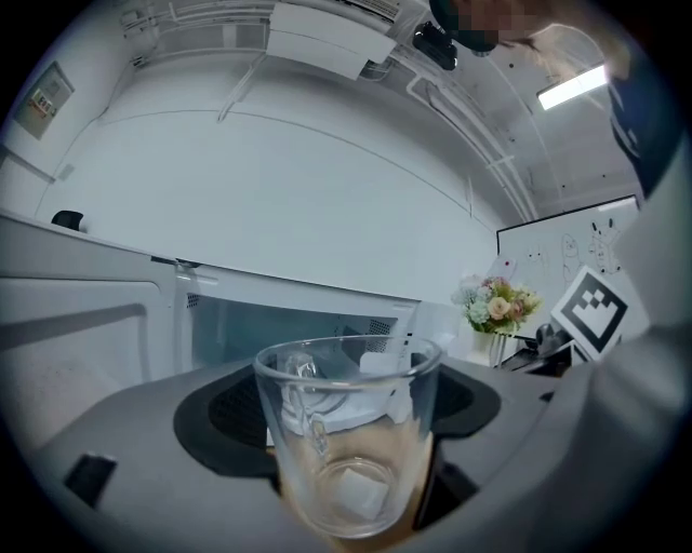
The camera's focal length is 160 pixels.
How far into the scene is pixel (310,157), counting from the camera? Around 38.2 in.
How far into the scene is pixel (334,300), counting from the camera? Around 7.9 in.
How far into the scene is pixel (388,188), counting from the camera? Around 47.2 in.
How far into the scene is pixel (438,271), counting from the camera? Around 54.1 in.
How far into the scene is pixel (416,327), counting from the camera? Around 10.1 in.
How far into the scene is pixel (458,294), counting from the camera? Around 13.7 in.
